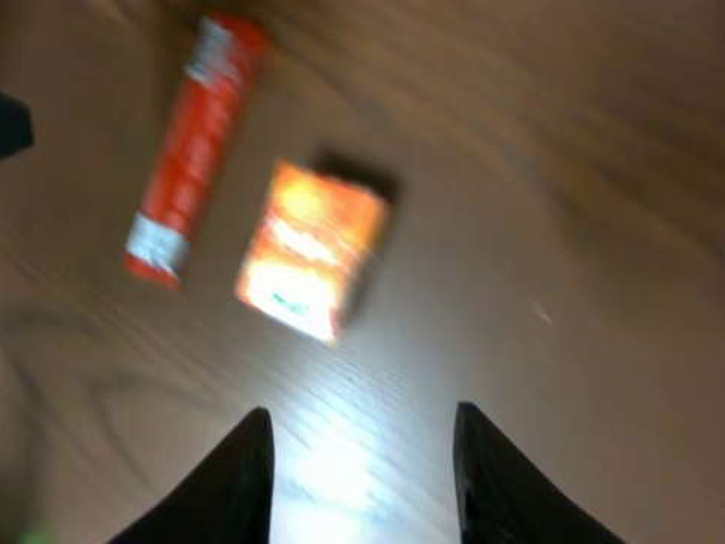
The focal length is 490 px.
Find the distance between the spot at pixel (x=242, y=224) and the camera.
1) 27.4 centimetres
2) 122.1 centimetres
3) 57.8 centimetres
1
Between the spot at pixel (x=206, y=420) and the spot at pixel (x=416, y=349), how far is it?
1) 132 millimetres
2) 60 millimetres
1
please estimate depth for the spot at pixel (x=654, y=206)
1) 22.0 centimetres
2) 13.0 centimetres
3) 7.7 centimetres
1
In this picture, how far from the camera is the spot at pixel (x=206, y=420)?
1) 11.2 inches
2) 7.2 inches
1
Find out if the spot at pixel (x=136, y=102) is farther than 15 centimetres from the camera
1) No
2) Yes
2
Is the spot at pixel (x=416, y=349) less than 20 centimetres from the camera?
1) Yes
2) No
2
